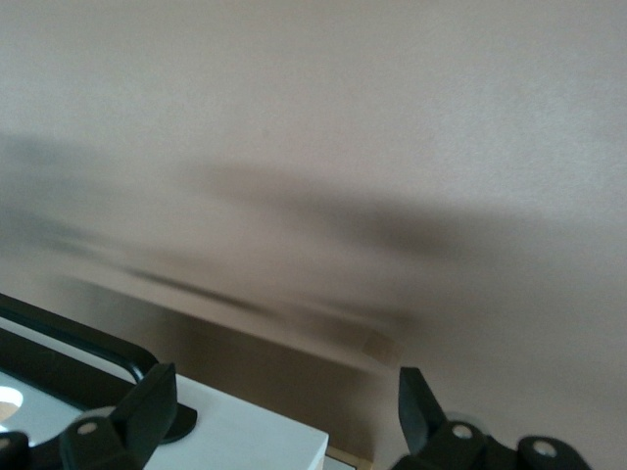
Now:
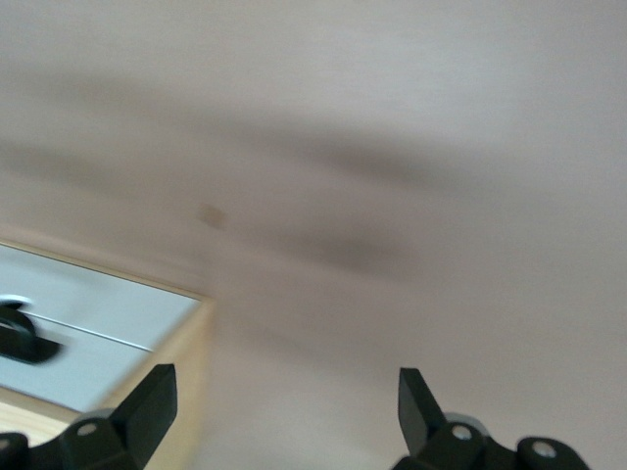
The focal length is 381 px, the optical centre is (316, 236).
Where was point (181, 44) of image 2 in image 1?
[354, 123]
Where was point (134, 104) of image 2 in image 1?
[285, 200]
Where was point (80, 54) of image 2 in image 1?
[225, 145]
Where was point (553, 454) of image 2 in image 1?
on the gripper
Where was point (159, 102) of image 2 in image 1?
[318, 196]
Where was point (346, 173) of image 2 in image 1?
[612, 292]
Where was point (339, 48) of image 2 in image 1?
[603, 107]
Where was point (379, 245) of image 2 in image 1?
out of view
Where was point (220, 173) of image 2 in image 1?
[399, 289]
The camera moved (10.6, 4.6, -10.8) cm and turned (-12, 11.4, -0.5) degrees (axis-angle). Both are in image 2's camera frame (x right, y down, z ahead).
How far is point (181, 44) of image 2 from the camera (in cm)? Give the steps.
In image 1: (354, 123)
Lens distortion: small
Without the rotation = (354, 123) rotated by (12, -11.4, 0.5) degrees = (279, 29)
Parallax in x = 279 - 181 = 98 px
Pixels from centre = 279 - 316 = -37 px
Depth = (focal length × move right - pixels from centre × move ahead) / parallax = (381 × 10.6 - (-37) × (-10.8)) / 98 = (4038.6 - 399.6) / 98 = 3639 / 98 = 37.1 cm
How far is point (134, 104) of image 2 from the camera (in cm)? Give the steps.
In image 1: (285, 200)
Lens distortion: small
Without the rotation = (285, 200) rotated by (12, -11.4, 0.5) degrees = (204, 113)
Parallax in x = 204 - 134 = 70 px
Pixels from centre = 204 - 316 = -112 px
Depth = (focal length × move right - pixels from centre × move ahead) / parallax = (381 × 10.6 - (-112) × (-10.8)) / 70 = (4038.6 - 1209.6) / 70 = 2829 / 70 = 40.4 cm
